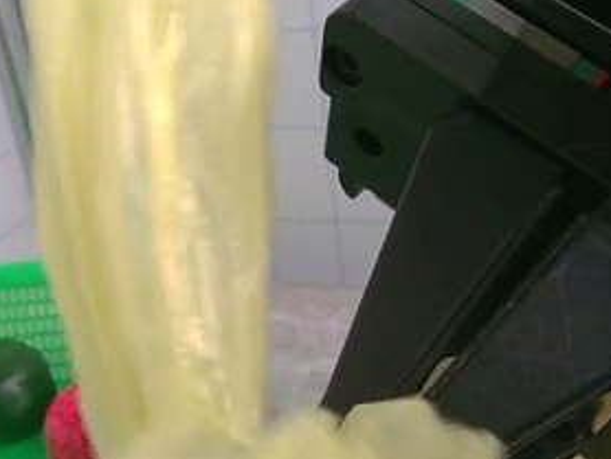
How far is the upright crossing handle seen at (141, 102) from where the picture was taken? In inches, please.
4.1 inches.
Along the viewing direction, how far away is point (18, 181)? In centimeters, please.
85.7 centimeters.
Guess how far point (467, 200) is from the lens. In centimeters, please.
12.1 centimeters.
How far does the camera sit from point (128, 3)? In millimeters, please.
106 millimeters.
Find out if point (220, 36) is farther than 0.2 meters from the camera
Nope.
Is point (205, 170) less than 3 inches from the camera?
Nope.
